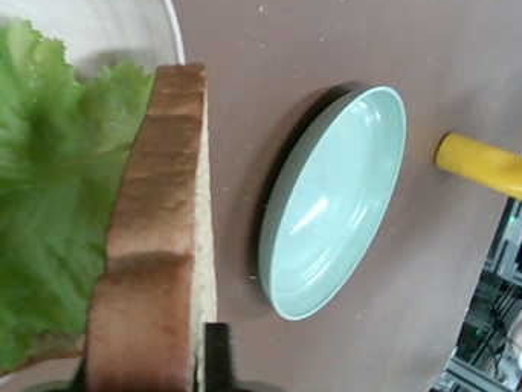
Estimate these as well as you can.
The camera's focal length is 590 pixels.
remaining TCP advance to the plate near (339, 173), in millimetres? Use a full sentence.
The along-axis distance from the fingertips to the plate near (339, 173) works out to 338 mm.

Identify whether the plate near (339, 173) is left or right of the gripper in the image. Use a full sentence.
The plate near (339, 173) lies to the gripper's right.

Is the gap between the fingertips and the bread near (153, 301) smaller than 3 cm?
no

